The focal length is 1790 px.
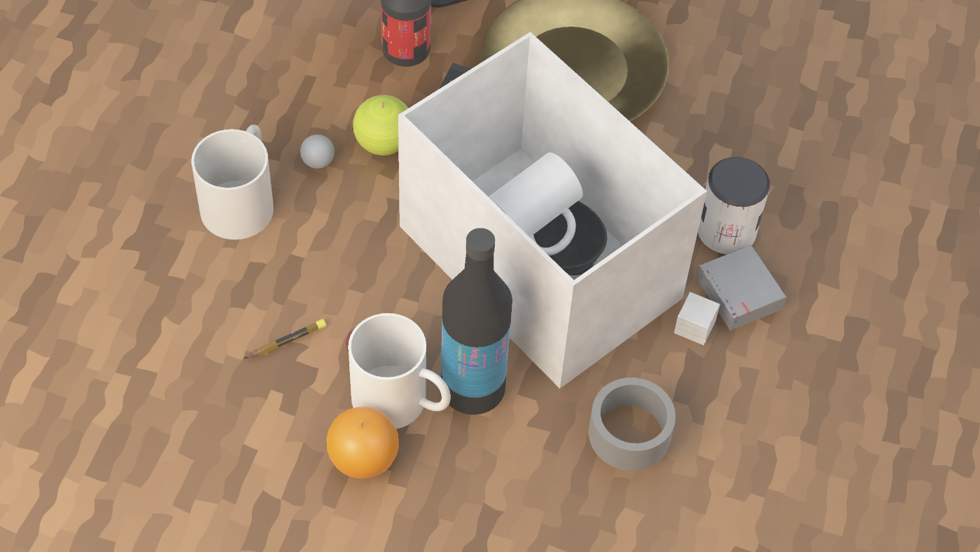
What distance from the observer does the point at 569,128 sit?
2.154 m

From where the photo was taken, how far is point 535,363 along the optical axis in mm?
2113

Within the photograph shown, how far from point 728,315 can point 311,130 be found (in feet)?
1.929

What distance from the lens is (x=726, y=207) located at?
213.0cm

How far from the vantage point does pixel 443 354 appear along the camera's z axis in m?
2.008

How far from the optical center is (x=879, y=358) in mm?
2135

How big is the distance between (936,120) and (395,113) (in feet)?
2.341

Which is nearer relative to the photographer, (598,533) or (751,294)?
(598,533)

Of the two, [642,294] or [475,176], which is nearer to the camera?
[642,294]

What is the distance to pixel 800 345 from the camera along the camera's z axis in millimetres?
2142

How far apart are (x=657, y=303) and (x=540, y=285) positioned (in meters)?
0.206

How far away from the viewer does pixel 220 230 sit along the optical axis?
218.7 centimetres

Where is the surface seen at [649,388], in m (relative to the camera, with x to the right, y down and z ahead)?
(0.182, 0.129, 2.046)

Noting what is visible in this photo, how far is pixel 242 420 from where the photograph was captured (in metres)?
2.059

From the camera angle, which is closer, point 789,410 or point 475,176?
point 789,410

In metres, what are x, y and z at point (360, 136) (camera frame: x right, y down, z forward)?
(-0.163, -0.175, 2.240)

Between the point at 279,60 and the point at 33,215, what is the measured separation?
0.386m
